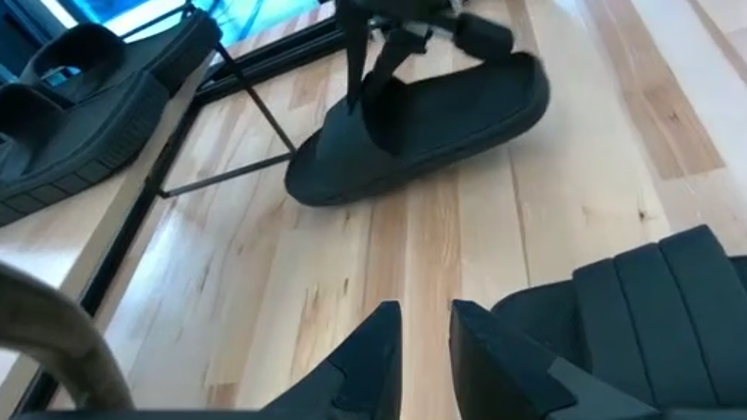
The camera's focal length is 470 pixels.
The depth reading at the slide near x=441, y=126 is 14 in.
